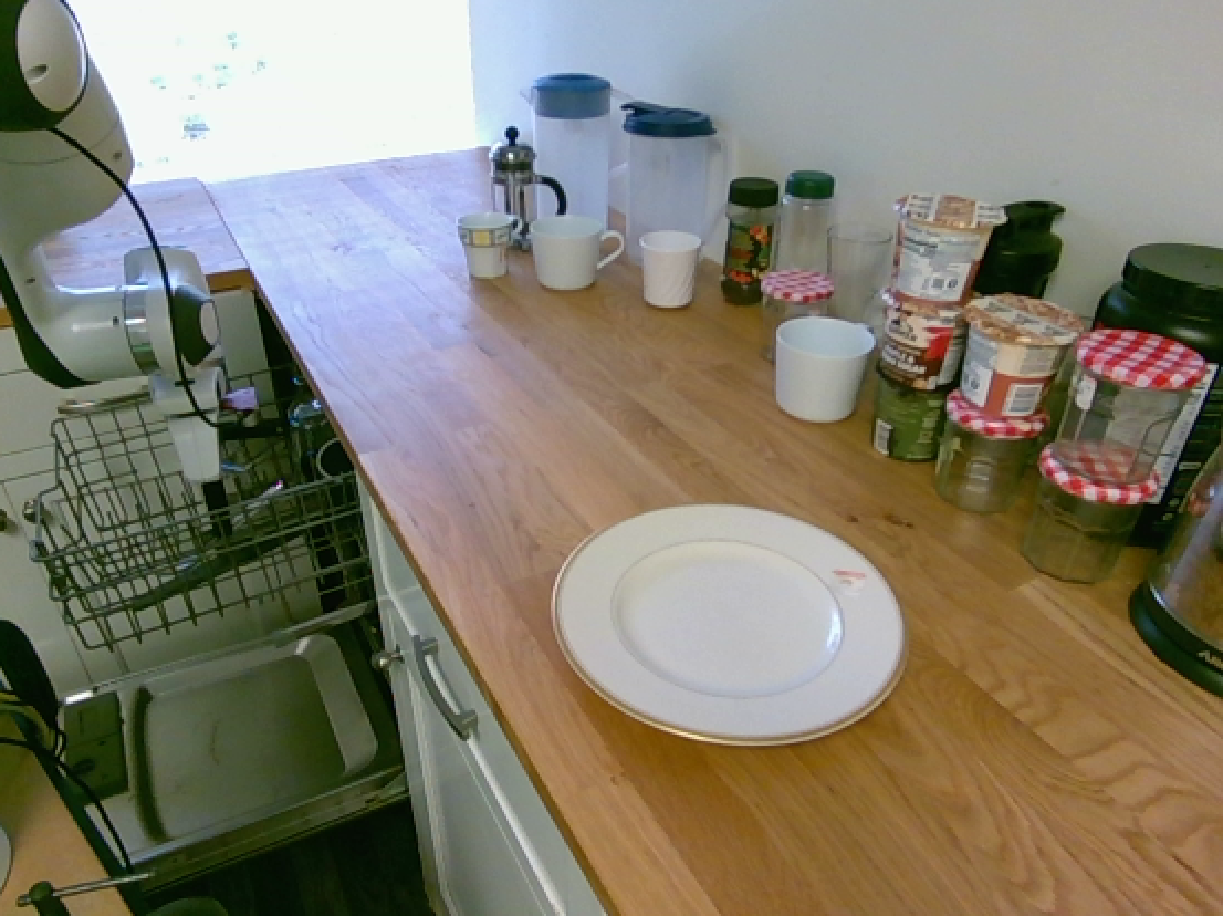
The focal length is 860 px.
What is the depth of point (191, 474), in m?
0.962
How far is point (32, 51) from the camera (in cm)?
52.6
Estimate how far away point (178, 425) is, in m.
0.951
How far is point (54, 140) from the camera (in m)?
0.663
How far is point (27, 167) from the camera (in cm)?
67.4
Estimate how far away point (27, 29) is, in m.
0.520
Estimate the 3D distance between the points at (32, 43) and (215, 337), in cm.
44.8
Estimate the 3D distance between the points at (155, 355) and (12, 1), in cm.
42.1
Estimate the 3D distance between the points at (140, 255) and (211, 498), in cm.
29.8
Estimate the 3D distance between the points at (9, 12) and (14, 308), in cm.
38.8
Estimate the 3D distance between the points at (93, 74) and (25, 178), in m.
0.100
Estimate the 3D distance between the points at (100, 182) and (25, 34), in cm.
20.3
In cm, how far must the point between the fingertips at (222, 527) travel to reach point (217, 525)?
1.5
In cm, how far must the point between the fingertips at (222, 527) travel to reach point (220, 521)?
1.9
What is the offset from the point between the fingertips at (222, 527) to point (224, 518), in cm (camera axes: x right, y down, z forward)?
0.9, -1.2, -1.5
